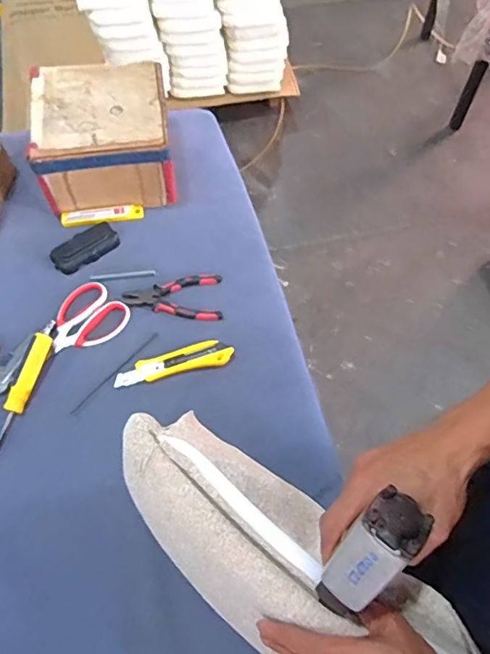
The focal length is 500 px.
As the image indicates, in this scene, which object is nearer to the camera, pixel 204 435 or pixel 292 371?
pixel 204 435

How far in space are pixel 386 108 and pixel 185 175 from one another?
1611 mm

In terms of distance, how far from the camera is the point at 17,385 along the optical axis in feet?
2.263

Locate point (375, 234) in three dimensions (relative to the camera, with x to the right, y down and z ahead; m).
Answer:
(0.467, -0.331, 1.806)

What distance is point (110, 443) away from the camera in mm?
691

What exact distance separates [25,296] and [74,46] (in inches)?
70.98

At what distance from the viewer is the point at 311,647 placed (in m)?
0.414

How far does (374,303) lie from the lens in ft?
5.534

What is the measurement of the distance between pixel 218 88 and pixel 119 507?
1794 millimetres

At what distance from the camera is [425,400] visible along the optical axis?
4.961ft

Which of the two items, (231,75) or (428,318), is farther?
(231,75)

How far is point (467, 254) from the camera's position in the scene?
1.756m

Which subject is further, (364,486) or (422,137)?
(422,137)

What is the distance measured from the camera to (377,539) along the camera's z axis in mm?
345

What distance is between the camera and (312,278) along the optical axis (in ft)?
5.631

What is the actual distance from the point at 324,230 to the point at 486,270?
56.7cm

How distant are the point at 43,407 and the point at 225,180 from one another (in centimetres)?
50.4

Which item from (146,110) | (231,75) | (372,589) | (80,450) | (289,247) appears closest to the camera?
(372,589)

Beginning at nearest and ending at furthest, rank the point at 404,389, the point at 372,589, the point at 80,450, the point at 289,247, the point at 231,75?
1. the point at 372,589
2. the point at 80,450
3. the point at 404,389
4. the point at 289,247
5. the point at 231,75

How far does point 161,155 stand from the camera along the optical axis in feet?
2.583

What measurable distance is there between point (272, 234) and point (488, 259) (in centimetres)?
75.1

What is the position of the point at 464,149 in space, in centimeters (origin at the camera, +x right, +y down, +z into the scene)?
(86.9, -70.0, 198.9)

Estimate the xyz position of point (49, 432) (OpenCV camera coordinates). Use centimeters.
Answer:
(-26.8, 14.4, 69.0)
